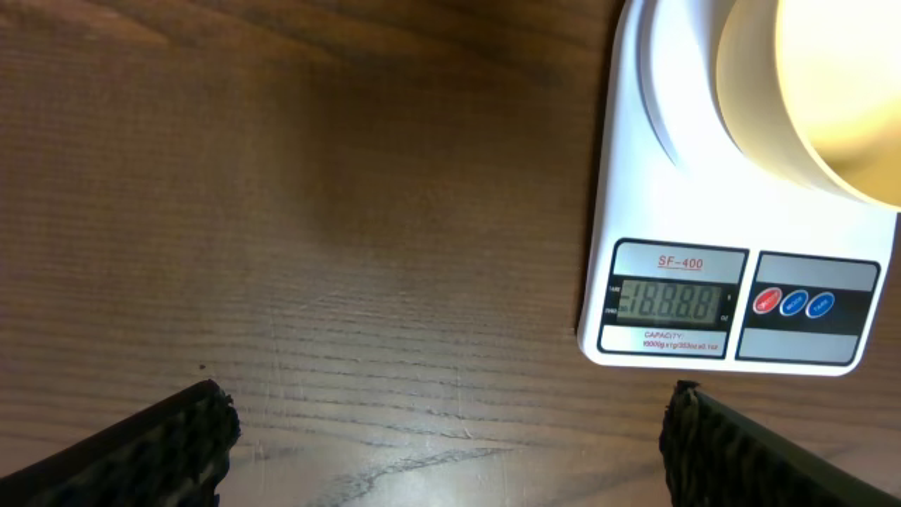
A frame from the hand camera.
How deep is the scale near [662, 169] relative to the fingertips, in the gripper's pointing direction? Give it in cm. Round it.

13 centimetres

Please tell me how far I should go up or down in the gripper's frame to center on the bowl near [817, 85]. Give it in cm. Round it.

up: 5 centimetres

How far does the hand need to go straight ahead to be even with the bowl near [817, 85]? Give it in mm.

132 millimetres

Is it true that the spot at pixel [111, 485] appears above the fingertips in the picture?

no

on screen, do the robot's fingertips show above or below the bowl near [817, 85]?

below

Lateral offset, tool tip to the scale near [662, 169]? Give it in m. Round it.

right: 0.09 metres

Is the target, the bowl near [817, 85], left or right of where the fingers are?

right

